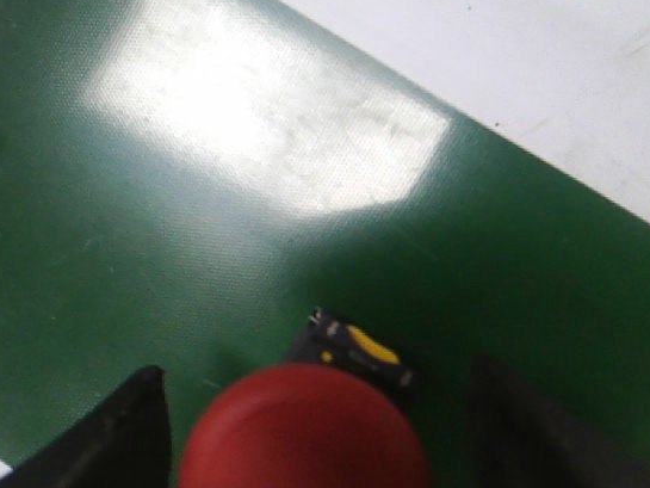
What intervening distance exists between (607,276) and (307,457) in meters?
0.10

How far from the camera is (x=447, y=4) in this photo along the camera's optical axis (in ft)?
0.76

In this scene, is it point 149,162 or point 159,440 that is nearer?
point 159,440

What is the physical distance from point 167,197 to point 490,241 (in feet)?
0.29

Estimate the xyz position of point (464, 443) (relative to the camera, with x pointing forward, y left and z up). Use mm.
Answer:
(156, -37, -52)

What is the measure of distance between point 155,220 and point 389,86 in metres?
0.07

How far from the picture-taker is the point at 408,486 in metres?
0.10

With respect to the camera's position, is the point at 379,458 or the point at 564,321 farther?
the point at 564,321

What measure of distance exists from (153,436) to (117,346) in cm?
6.7

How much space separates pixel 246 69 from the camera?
15.9cm

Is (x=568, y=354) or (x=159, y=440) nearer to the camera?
(x=159, y=440)

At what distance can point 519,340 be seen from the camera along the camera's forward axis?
0.15 m

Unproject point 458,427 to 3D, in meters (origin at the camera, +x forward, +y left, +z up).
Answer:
(0.156, -0.035, -0.048)

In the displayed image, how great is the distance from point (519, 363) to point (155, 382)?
0.316 feet

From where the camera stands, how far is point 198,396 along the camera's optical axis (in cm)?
15.9

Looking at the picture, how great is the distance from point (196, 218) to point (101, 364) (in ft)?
0.16

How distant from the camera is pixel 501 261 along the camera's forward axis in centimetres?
15.6

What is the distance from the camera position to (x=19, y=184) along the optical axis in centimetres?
16.2

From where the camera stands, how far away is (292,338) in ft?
0.52

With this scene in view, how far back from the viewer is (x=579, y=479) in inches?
2.90

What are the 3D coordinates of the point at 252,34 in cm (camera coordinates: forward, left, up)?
(15.9, 2.0, 5.7)
